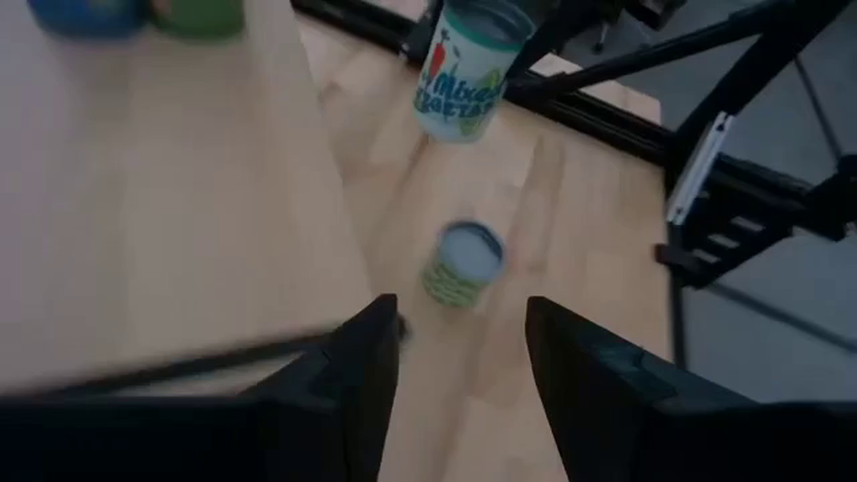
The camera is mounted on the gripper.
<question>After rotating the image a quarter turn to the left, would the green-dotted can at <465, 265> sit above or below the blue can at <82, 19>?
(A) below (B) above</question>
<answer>(B)</answer>
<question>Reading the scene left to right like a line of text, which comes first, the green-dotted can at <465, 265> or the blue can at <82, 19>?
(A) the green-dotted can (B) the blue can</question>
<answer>(B)</answer>
